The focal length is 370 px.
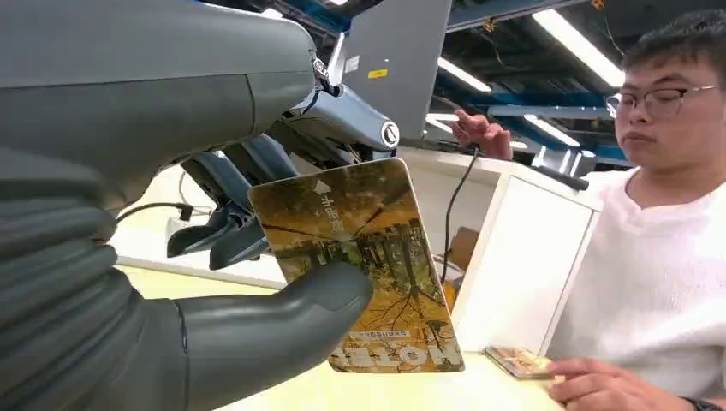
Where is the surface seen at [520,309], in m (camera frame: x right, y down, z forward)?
(0.218, 0.139, 0.508)

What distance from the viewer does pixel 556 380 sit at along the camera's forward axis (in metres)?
0.481

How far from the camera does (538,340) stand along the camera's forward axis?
53.8cm

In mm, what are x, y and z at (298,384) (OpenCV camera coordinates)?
(-53, 145, 305)

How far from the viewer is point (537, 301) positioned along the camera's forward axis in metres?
0.519

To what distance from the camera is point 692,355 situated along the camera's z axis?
1.833 feet

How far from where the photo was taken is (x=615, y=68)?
310.7 centimetres

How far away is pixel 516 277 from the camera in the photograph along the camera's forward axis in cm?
49.1

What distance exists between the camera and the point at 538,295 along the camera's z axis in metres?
0.516

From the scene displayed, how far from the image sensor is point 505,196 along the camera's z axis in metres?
0.450

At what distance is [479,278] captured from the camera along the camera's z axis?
46.3cm
